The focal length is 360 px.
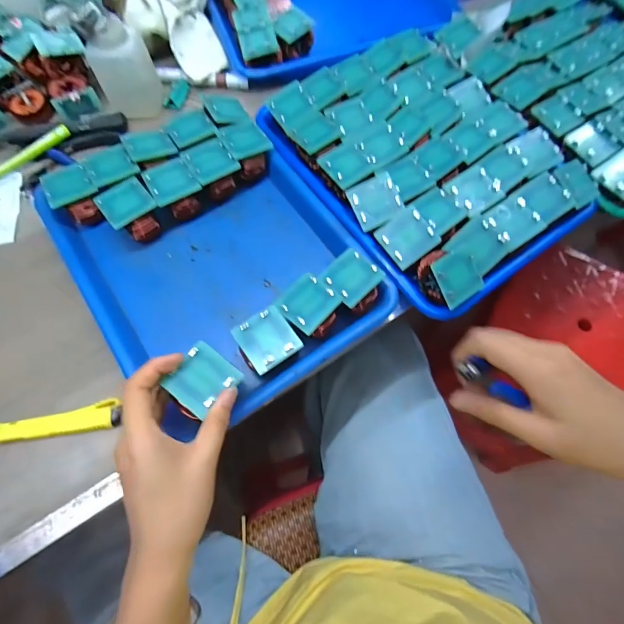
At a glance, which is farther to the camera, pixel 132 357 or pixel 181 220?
pixel 181 220

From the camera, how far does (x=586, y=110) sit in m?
0.418

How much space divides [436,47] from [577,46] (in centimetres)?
18.4

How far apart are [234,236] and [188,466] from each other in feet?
0.818

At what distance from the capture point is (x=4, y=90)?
0.449 meters

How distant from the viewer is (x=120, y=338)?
13.01 inches

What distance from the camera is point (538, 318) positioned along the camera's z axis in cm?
65.0

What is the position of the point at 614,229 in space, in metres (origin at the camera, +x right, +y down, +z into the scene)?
(1.129, -0.307, 1.341)

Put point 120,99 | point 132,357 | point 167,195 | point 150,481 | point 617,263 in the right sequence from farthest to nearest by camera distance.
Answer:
point 617,263, point 120,99, point 167,195, point 132,357, point 150,481

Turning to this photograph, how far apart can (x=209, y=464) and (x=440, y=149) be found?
377 mm

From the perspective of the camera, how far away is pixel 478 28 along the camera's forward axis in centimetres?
45.2

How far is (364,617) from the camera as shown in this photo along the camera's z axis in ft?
0.985

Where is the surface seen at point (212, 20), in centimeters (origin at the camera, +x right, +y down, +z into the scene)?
(-14.3, -41.9, 51.7)

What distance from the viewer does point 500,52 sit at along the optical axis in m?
0.451

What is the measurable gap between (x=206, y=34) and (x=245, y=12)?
0.060 metres

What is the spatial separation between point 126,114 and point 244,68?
16.0cm

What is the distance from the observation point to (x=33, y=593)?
108.3cm

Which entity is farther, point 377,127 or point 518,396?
point 377,127

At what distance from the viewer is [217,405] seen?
25.8 cm

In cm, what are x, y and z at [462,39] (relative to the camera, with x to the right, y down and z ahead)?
(19.1, -34.4, 45.4)

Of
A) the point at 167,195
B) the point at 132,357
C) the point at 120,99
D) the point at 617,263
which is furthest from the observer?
the point at 617,263

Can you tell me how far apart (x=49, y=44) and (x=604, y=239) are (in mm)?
1727

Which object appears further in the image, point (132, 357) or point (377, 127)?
point (377, 127)
